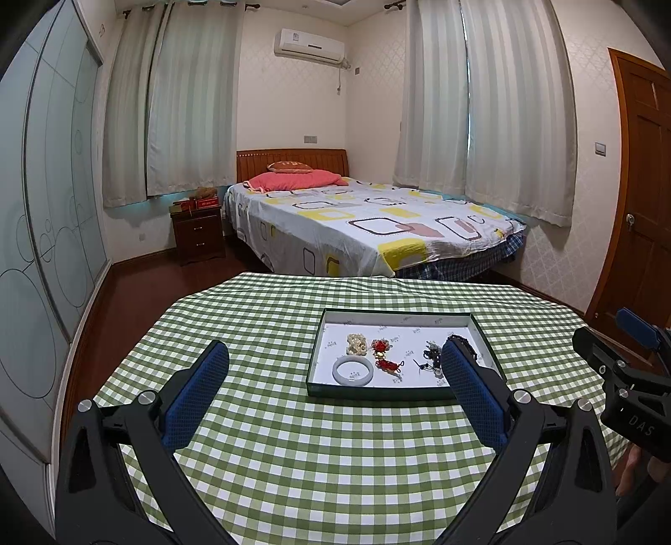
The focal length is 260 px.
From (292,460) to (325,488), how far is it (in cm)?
5.7

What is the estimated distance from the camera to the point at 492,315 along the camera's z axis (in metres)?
0.555

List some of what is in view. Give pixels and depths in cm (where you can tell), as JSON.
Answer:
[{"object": "wardrobe", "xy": [45, 234]}, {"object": "green checked tablecloth", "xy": [318, 460], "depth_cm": 26.3}, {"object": "shallow dark-edged tray", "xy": [403, 394], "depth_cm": 34.3}, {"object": "nightstand", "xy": [197, 234], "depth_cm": 197.6}, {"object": "wooden door", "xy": [642, 188]}, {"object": "bed", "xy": [368, 227], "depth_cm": 99.8}]

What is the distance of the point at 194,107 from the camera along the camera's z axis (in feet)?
5.715

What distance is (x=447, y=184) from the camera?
1867 millimetres

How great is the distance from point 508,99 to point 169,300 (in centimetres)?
274.3

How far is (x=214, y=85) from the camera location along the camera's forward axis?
68.75 inches

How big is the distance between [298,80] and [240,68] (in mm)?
677

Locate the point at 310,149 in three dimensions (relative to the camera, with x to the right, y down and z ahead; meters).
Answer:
(-0.282, -1.360, 2.683)

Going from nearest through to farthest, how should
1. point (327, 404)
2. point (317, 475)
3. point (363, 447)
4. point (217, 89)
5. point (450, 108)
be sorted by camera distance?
point (317, 475) < point (363, 447) < point (327, 404) < point (450, 108) < point (217, 89)

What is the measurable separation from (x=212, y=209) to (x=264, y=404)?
2.024m

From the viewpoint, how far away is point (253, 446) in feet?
0.898

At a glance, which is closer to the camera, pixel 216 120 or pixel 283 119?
pixel 216 120

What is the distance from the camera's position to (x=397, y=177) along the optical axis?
7.609 ft

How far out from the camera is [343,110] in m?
2.743

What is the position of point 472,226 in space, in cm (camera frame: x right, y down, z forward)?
(74.7, -24.1, 125.9)

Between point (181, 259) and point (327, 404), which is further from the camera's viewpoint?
point (181, 259)

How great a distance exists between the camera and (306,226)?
1095mm
